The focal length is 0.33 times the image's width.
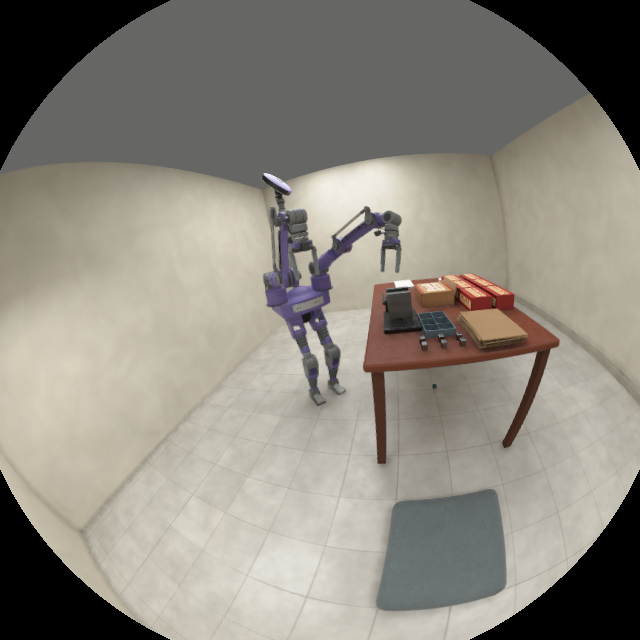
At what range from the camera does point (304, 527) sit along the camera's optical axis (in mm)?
698

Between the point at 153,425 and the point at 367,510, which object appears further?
the point at 153,425

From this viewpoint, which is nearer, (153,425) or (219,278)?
(153,425)

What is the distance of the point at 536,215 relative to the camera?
1529 millimetres

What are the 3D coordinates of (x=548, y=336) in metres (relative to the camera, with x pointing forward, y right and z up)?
(0.521, 0.962, -0.069)

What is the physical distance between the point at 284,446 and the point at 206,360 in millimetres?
1336

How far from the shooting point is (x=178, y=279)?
5.827ft

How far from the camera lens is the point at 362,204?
10.041 ft

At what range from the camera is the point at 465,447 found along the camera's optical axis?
0.898m

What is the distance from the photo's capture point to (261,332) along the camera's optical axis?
124.09 inches

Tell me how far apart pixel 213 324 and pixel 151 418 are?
4.105 feet

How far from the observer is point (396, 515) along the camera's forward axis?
2.029ft

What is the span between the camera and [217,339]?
2263 mm

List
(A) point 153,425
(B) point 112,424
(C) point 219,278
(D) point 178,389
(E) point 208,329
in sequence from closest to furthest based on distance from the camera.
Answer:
(B) point 112,424
(A) point 153,425
(D) point 178,389
(E) point 208,329
(C) point 219,278

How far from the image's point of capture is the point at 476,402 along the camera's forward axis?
117.9 cm

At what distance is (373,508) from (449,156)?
14.313 feet

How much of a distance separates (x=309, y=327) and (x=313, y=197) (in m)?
2.211

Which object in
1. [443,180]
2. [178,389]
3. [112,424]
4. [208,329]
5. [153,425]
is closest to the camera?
[112,424]

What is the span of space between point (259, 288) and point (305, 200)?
1.713 meters

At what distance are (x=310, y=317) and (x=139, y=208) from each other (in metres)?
1.898

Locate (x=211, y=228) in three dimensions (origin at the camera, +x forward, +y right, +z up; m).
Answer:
(2.219, -1.334, 1.125)

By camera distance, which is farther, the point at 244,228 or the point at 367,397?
the point at 244,228

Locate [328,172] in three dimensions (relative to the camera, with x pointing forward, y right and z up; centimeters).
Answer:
(297.7, 14.2, 247.2)
